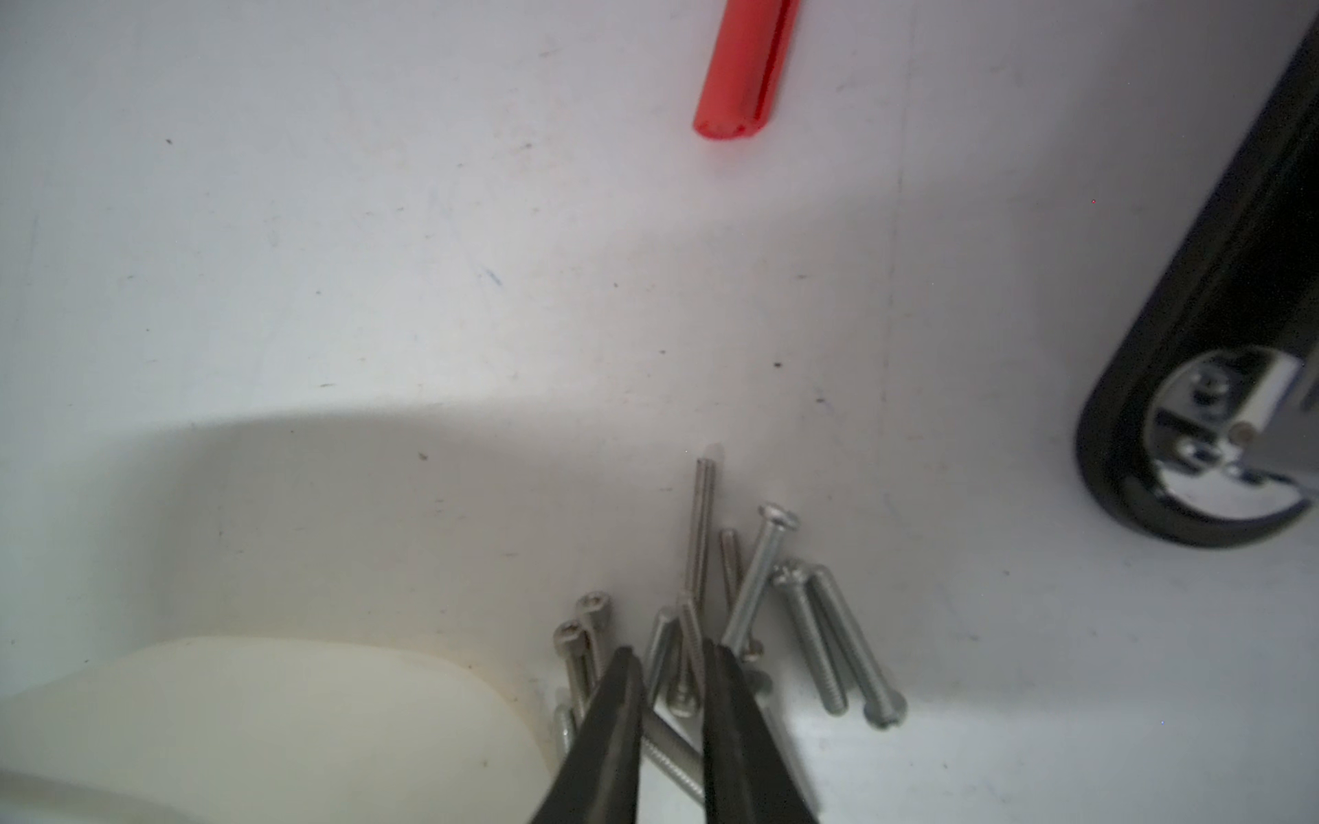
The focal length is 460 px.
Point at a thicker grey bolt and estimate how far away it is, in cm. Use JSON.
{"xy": [790, 579], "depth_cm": 10.3}
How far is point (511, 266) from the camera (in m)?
0.115
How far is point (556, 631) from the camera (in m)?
0.116
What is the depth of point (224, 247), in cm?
13.1
